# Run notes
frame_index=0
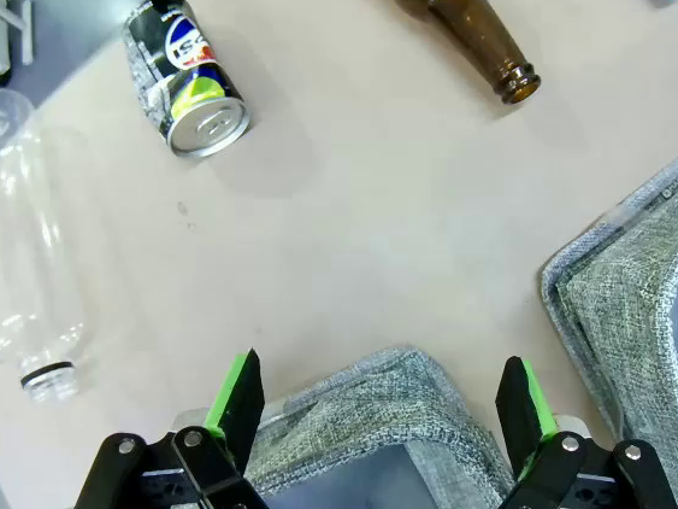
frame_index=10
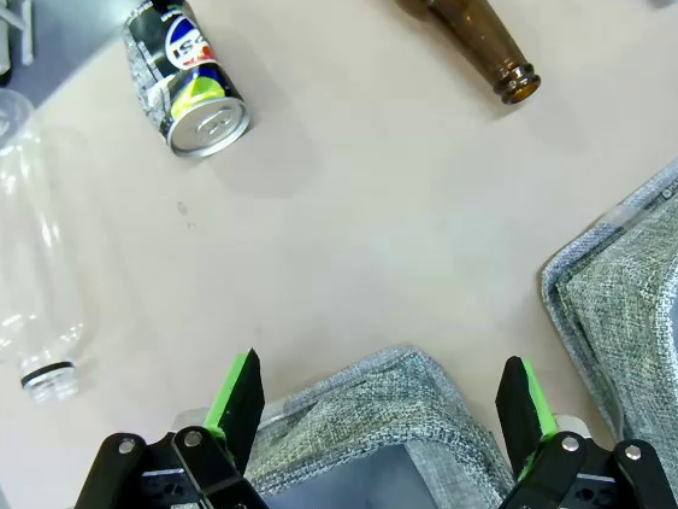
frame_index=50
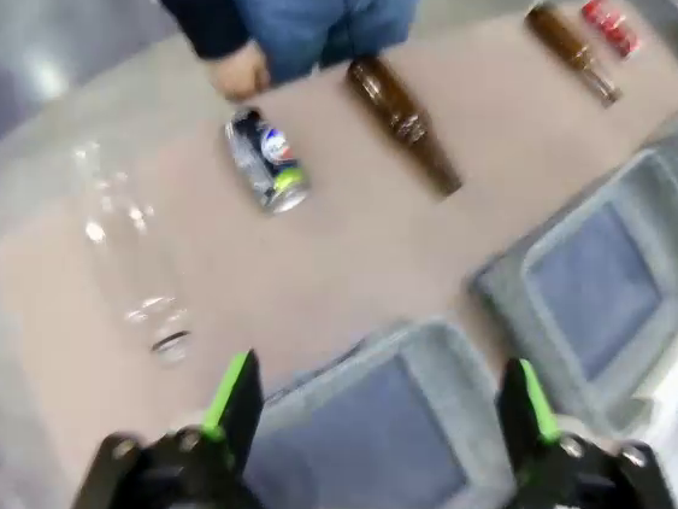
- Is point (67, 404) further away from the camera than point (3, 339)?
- no
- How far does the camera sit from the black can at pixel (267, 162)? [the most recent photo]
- 43.9 centimeters
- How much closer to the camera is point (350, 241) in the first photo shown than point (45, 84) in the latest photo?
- 109.7 centimeters
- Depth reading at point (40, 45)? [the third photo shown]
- 138.8 centimeters
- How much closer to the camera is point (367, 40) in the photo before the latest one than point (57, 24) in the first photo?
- 101.9 centimeters
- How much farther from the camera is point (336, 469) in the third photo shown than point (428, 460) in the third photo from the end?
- 19.5 centimeters
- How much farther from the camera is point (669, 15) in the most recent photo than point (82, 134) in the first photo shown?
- 165.8 centimeters
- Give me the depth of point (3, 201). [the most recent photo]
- 124.4 centimeters
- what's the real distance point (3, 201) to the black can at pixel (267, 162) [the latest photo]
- 140.4 centimeters
